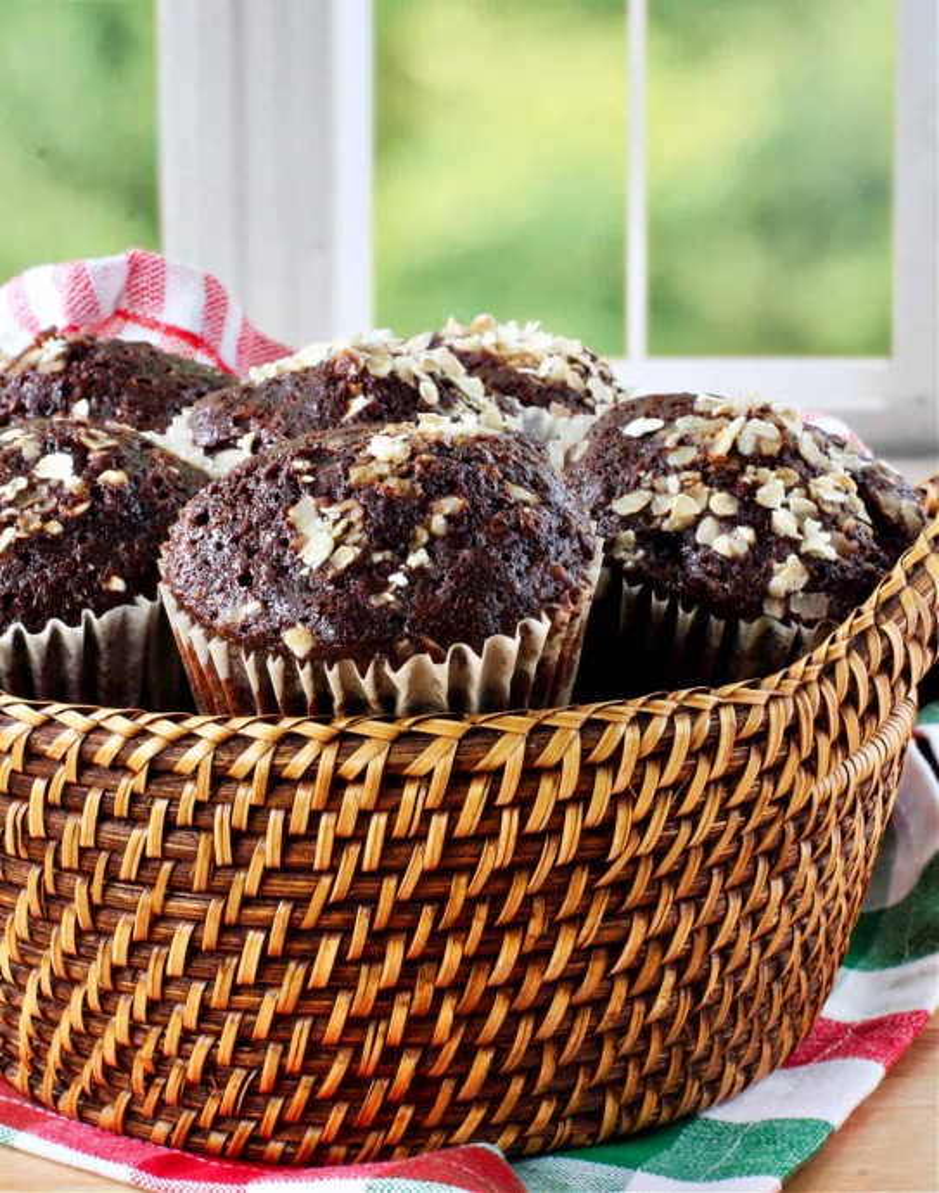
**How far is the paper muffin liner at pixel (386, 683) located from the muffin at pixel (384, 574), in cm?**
1.9 cm

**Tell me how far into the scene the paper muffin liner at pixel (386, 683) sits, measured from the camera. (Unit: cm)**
39.7 cm

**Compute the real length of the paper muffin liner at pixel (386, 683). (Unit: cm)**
6.6 cm

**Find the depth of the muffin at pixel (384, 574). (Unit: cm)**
39.9 cm

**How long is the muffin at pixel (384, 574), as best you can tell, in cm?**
7.5 cm

